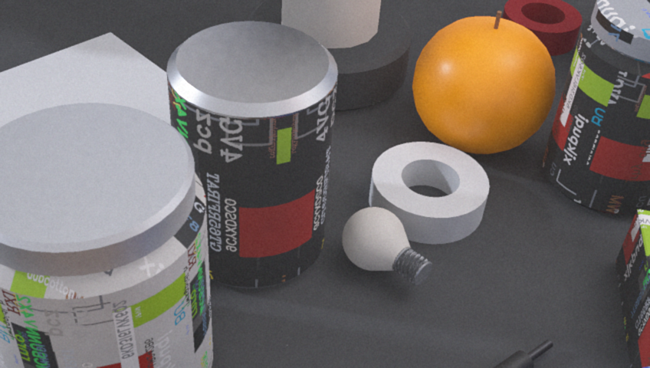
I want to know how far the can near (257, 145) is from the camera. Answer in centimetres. 33.2 cm.
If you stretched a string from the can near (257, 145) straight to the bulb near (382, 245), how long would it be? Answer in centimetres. 9.1 cm.
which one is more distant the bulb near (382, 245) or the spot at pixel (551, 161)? The spot at pixel (551, 161).
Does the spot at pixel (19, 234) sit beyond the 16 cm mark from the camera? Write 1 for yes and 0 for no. 1
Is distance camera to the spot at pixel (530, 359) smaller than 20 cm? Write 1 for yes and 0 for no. 0
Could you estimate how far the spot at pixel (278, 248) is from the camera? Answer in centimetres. 37.5 cm.
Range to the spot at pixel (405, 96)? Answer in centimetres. 53.0 cm.
